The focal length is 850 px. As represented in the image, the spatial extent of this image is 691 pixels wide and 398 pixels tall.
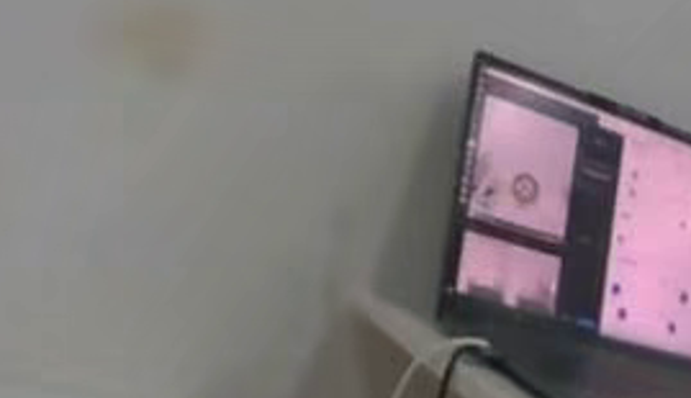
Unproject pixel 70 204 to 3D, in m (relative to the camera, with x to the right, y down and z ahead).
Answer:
(-0.235, 0.005, 0.711)

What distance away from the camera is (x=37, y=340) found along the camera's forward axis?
2.353ft

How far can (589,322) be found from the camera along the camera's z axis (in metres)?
0.807

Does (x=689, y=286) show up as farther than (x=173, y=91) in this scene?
Yes

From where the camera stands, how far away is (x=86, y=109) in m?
0.703

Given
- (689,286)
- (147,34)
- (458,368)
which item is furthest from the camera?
(689,286)

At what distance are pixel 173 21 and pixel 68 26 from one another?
0.087 m

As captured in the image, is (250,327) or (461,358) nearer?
(461,358)

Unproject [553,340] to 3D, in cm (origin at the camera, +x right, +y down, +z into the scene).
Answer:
(18.4, 12.7, 75.9)

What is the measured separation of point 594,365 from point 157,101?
0.431 metres

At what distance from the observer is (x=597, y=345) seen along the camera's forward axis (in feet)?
2.642

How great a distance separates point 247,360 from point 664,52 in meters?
0.536

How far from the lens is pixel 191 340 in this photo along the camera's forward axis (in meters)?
0.775

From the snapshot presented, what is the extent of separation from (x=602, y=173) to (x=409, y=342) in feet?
0.933

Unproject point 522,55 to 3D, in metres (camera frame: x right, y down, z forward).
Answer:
(0.172, -0.139, 0.854)

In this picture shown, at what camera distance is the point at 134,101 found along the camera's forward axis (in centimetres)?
71.8

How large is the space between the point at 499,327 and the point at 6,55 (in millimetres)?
475

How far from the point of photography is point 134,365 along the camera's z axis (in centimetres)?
75.7

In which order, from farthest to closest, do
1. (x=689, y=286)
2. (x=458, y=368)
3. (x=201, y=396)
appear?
(x=689, y=286), (x=201, y=396), (x=458, y=368)

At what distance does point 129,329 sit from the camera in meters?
0.750

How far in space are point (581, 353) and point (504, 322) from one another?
0.071 m

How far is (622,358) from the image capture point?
0.787 metres

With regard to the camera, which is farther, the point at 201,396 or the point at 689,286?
the point at 689,286
